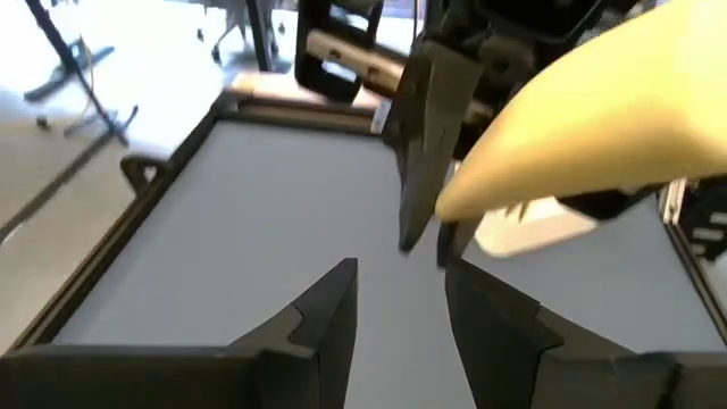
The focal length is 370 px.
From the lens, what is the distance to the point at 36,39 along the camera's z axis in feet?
9.150

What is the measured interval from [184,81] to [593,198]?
278.8 centimetres

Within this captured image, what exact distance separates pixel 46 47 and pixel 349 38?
366.1 centimetres

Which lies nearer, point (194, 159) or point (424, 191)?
point (424, 191)

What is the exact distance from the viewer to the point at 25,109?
2.173m

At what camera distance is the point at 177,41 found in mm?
2867

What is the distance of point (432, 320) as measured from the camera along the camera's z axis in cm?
41.3

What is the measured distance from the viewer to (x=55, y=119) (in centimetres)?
212.0

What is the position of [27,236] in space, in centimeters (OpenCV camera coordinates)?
(-143.5, 12.0, 153.7)

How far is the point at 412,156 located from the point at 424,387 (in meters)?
0.293

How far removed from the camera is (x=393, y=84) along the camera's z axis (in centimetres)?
18.0

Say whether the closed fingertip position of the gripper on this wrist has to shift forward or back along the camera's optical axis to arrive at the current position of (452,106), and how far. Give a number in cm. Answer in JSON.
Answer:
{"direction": "forward", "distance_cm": 4.1}

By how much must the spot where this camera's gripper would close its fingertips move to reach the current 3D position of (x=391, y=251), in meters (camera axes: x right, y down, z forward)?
(0.021, 0.037, 0.367)

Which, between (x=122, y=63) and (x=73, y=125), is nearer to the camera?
(x=73, y=125)

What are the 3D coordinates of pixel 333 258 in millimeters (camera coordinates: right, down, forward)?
(-43, 63, 468)

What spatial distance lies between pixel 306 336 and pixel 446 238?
8.0cm

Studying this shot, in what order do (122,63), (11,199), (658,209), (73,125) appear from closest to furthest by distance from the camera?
(658,209) < (11,199) < (73,125) < (122,63)

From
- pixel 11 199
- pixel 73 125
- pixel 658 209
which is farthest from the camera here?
pixel 73 125

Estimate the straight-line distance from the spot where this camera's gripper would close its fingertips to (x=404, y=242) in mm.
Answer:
30

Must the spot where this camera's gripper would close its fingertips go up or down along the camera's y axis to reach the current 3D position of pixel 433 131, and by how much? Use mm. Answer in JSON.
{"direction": "up", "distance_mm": 50}

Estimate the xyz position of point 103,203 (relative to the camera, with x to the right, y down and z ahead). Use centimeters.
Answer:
(-121.2, -2.1, 167.6)

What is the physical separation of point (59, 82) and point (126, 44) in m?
0.611

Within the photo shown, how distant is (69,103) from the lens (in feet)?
7.333

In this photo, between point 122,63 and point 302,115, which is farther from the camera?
point 122,63

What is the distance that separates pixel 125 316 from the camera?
40.7cm

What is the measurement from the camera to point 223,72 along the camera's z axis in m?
2.560

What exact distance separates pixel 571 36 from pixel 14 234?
2121 millimetres
